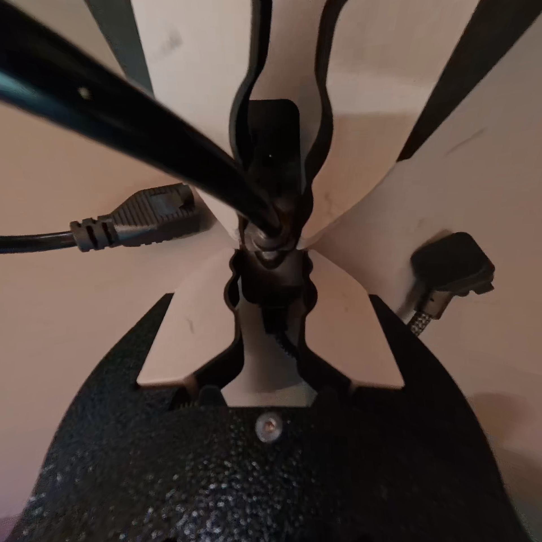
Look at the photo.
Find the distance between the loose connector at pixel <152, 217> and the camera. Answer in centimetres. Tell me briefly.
The loose connector at pixel <152, 217> appears at a camera distance of 12.4 centimetres.
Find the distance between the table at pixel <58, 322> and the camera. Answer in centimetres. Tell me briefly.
The table at pixel <58, 322> appears at a camera distance of 16.4 centimetres.
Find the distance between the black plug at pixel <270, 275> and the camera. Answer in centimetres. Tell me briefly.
The black plug at pixel <270, 275> appears at a camera distance of 11.6 centimetres.
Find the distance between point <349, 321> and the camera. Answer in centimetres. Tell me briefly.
Point <349, 321> appears at a camera distance of 8.0 centimetres.
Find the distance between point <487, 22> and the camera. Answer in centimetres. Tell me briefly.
Point <487, 22> appears at a camera distance of 4.5 centimetres.
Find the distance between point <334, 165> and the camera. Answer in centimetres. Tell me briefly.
Point <334, 165> appears at a camera distance of 7.1 centimetres.
